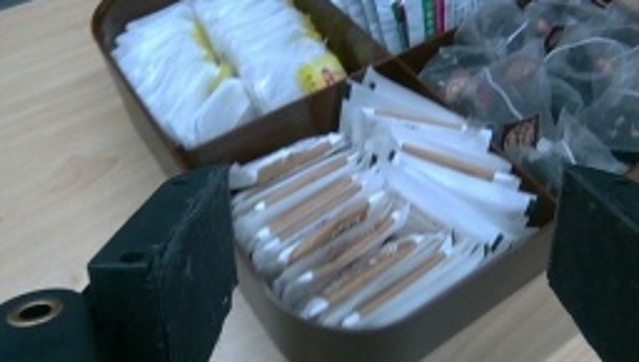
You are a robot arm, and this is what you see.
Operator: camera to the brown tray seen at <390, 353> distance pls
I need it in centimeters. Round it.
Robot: 21 centimeters.
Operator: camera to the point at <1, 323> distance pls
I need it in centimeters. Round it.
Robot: 7 centimeters.
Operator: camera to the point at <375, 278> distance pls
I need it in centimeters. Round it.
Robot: 21 centimeters.
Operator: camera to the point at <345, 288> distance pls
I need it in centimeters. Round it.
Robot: 20 centimeters.
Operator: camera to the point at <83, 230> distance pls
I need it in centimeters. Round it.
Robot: 29 centimeters.
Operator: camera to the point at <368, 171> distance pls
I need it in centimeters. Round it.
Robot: 24 centimeters.
